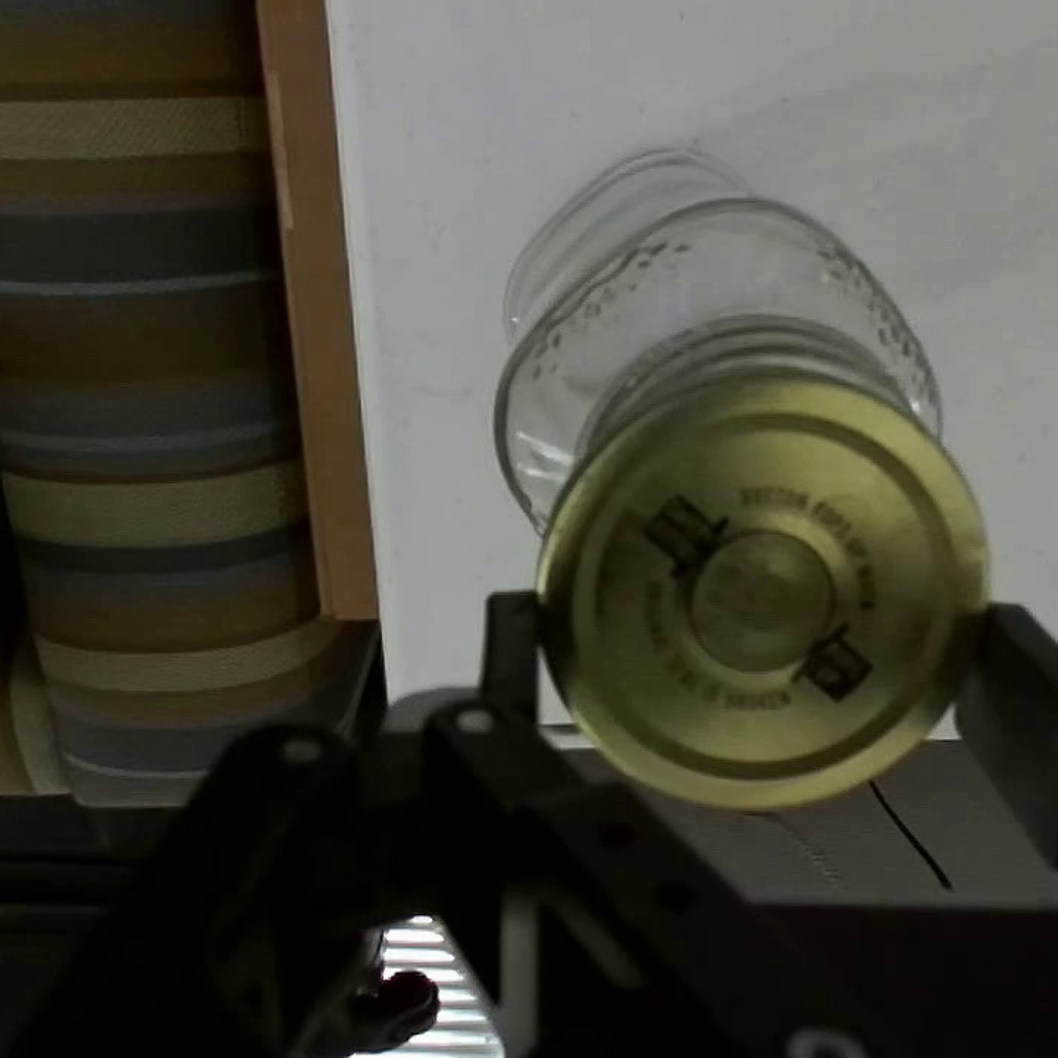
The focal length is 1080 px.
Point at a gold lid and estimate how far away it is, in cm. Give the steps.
Position in the image: (766, 531)
Edges: (542, 604), (985, 581)
Size in the image = √((985 − 542)² + (604 − 581)²) = 444 px
True size ≈ 6.4 cm
Distance = focal length × true size / size in the image = 1080 × 6.4 / 444 = 15.6 cm
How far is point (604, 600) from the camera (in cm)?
15.6
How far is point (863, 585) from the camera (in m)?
0.15
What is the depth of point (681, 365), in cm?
16.7
